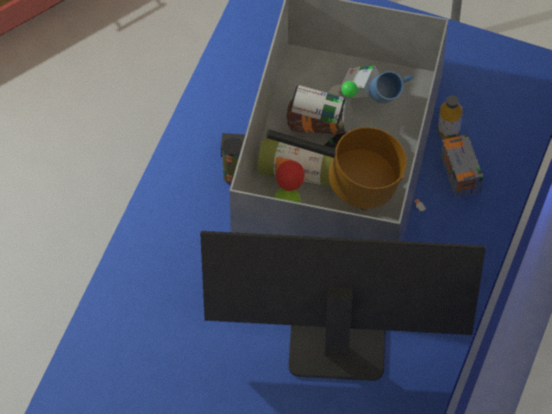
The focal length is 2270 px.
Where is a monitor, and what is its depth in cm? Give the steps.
Location: (340, 293)
Opposite edges: (203, 301), (475, 315)
Size in the image = sqrt((475 - 203)^2 + (315 - 301)^2) = 272 px
True size ≈ 61.0 cm
Distance = focal length * true size / size in the image = 2270 * 61.0 / 272 = 509.1 cm
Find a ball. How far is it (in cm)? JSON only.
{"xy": [349, 89], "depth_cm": 548.5}
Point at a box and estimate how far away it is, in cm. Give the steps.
Location: (461, 166)
Opposite edges: (452, 138), (472, 194)
Size in the image = sqrt((472 - 452)^2 + (194 - 138)^2) = 59 px
True size ≈ 14.4 cm
Distance = focal length * true size / size in the image = 2270 * 14.4 / 59 = 554.0 cm
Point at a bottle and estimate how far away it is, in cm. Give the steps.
Location: (450, 118)
Opposite edges: (439, 116), (460, 118)
Size in the image = sqrt((460 - 439)^2 + (118 - 116)^2) = 21 px
True size ≈ 5.2 cm
Distance = focal length * true size / size in the image = 2270 * 5.2 / 21 = 562.1 cm
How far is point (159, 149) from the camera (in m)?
5.551
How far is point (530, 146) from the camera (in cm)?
555.9
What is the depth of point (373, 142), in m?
5.388
